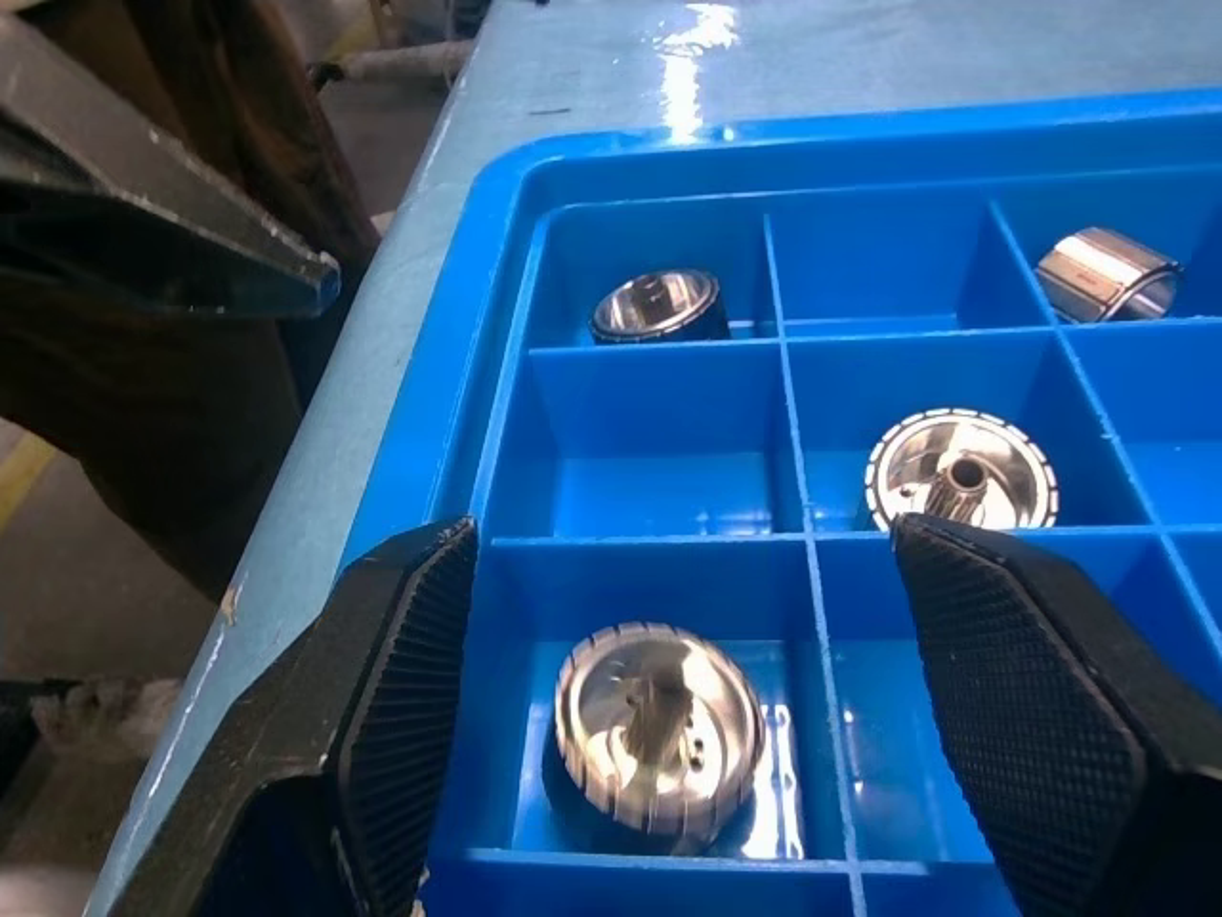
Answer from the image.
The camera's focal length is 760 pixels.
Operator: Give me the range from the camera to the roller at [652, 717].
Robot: about 5.1 inches
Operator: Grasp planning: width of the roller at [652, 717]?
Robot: about 1.4 inches
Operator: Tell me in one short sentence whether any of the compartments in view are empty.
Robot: Yes, some of the compartments are empty.
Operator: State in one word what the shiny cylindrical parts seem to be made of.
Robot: Metal
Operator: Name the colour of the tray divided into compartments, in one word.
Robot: Blue
